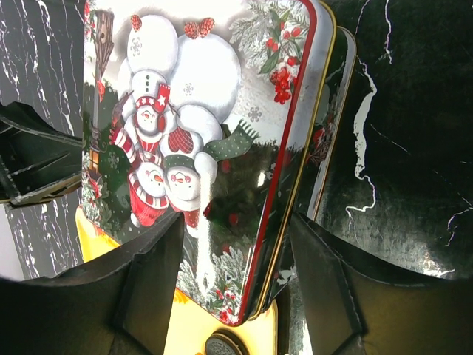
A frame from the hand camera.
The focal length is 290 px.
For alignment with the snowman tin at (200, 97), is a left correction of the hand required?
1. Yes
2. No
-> 1
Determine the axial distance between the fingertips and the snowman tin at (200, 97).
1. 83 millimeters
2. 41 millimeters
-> 2
